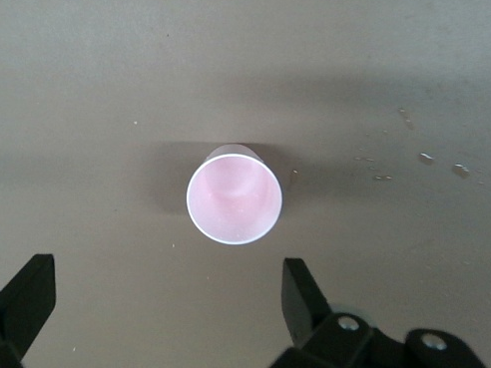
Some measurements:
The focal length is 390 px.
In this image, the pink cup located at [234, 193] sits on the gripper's right.
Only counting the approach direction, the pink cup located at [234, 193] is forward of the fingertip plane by 224 mm.
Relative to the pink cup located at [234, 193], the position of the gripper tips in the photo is lower.
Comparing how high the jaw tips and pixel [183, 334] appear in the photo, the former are higher.
